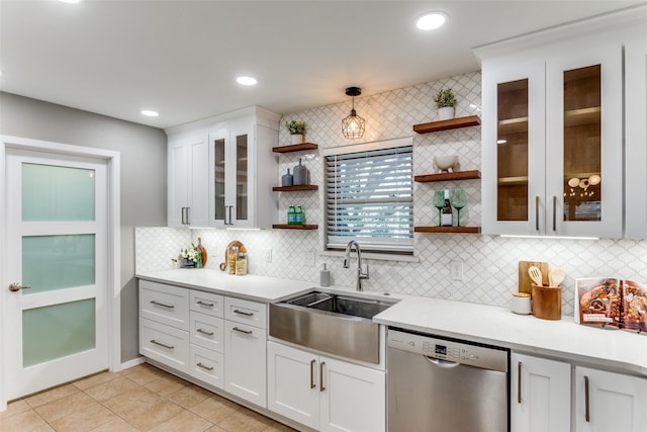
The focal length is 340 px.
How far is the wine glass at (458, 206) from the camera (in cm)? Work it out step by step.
Edges: (458, 188), (458, 226)
True size ~ 25.9 cm
Apparent size = 226 - 188 = 38 px
Distance = focal length * true size / apparent size = 340 * 25.9 / 38 = 231.7 cm
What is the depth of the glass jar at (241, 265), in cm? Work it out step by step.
Edges: (241, 252), (241, 275)
True size ~ 23.5 cm
Apparent size = 275 - 252 = 23 px
Distance = focal length * true size / apparent size = 340 * 23.5 / 23 = 347.4 cm
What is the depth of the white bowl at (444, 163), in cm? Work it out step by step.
Edges: (433, 164), (458, 162)
True size ~ 17.0 cm
Apparent size = sqrt((458 - 433)**2 + (164 - 162)**2) = 25 px
Distance = focal length * true size / apparent size = 340 * 17.0 / 25 = 231.2 cm
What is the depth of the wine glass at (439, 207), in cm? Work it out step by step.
Edges: (438, 190), (438, 225)
True size ~ 24.6 cm
Apparent size = 225 - 190 = 35 px
Distance = focal length * true size / apparent size = 340 * 24.6 / 35 = 239.0 cm
